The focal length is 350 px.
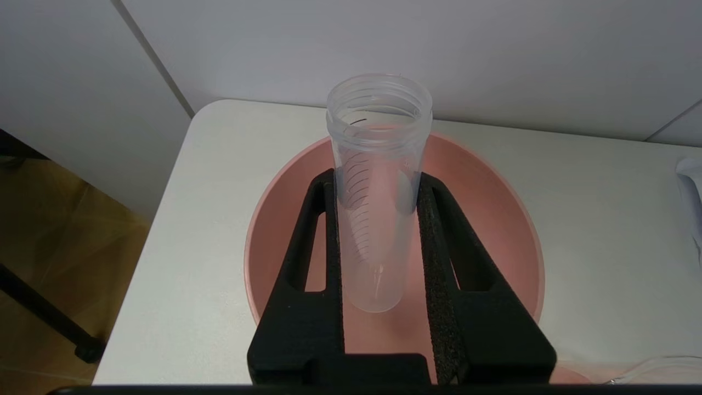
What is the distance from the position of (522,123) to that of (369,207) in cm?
23.5

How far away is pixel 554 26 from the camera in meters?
0.208

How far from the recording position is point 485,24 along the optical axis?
0.694ft

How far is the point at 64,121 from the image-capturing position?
441 mm

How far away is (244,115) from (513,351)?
0.286 m

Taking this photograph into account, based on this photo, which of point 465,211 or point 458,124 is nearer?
point 465,211

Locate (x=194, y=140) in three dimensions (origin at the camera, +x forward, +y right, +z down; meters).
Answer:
(0.298, -0.129, -0.046)

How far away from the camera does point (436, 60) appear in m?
0.242

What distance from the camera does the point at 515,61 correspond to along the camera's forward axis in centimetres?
23.5

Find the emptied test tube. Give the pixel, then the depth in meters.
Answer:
(378, 181), 0.111 meters

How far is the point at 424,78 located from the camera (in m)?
0.259

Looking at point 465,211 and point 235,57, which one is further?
point 235,57

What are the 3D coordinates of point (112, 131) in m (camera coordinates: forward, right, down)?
(0.430, -0.288, -0.078)

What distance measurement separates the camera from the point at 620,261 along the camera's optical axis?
0.253 meters

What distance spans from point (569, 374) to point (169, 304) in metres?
0.269

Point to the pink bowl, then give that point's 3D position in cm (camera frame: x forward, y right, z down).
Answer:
(482, 219), at (20.9, 8.0, 1.5)

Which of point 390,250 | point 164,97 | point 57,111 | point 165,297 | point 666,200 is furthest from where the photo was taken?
point 57,111

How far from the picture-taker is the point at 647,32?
0.206 meters

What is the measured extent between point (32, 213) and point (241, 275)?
123.2cm
